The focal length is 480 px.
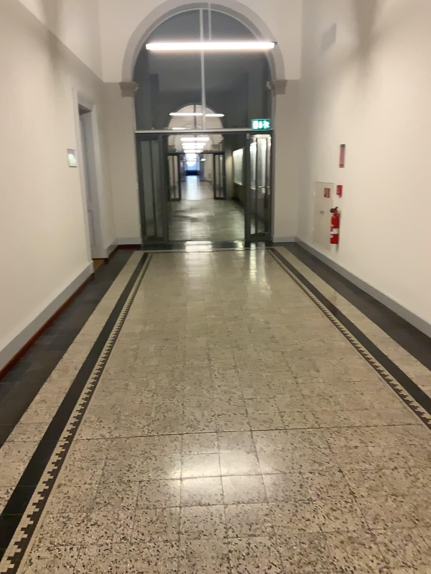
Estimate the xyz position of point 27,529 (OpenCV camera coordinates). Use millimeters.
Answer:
(-799, 1060, 2039)

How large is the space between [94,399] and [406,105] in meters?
3.75

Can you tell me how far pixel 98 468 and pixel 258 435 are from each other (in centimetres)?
89

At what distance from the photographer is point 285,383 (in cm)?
337

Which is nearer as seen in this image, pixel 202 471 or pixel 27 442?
pixel 202 471

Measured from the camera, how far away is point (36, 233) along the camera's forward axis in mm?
4555

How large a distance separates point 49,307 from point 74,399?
1908 mm

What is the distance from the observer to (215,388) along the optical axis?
3318 millimetres

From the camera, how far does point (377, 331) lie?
4324mm

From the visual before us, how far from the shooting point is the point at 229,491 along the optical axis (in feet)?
7.41

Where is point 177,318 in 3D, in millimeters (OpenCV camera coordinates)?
(-372, 377, 4781)

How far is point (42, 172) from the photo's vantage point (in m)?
4.80

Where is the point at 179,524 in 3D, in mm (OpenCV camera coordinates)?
(-151, 1051, 2059)

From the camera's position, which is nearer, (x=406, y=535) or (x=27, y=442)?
(x=406, y=535)

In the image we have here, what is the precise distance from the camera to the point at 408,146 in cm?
446

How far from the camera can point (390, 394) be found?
3172mm

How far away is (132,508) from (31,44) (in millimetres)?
4251

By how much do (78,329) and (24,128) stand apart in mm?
1899

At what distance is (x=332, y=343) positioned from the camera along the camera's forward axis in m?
4.10

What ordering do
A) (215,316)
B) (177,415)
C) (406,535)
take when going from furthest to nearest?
(215,316)
(177,415)
(406,535)

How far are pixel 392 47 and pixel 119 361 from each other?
3900mm

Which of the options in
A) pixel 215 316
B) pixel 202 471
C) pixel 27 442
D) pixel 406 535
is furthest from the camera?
pixel 215 316
